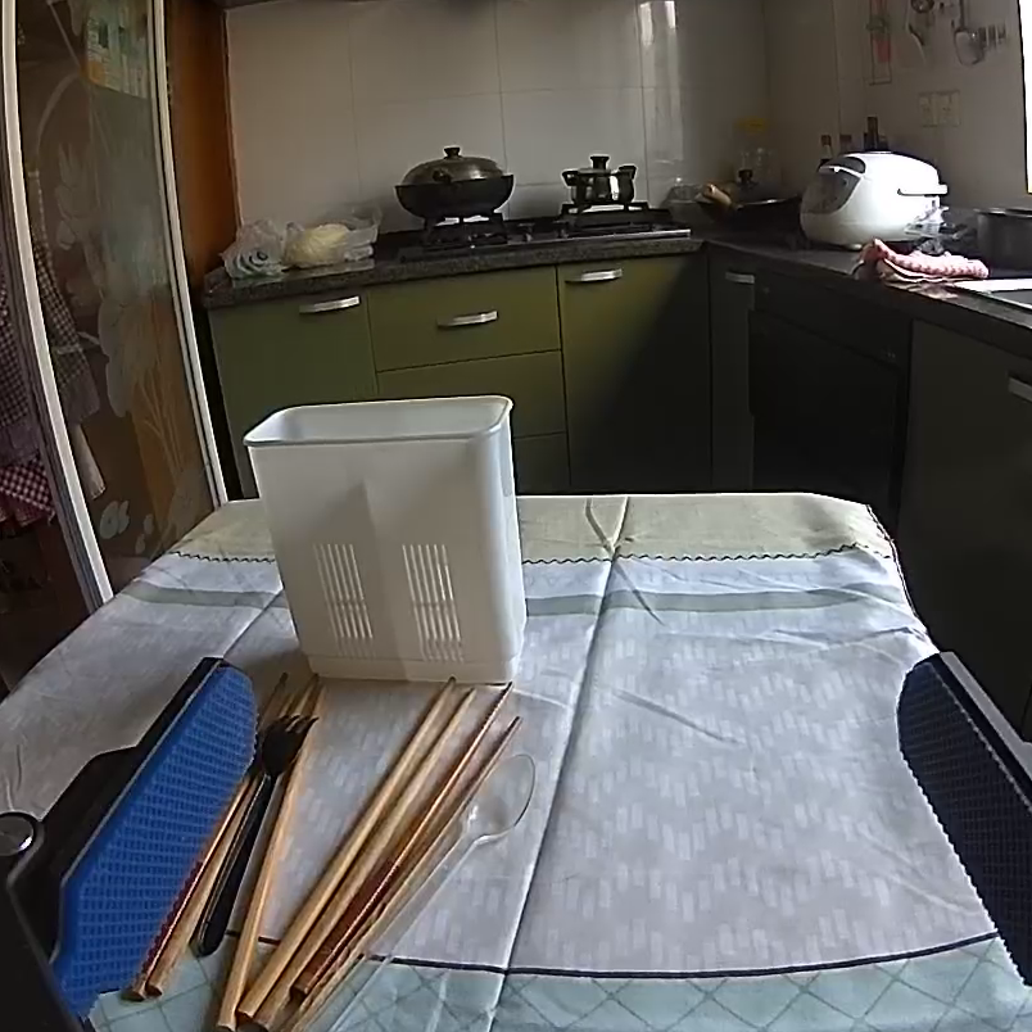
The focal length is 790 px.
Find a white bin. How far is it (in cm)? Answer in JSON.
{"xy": [390, 505], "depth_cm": 40.9}
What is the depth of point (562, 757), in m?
0.39
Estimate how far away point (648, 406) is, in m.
2.10
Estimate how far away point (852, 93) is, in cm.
198.7
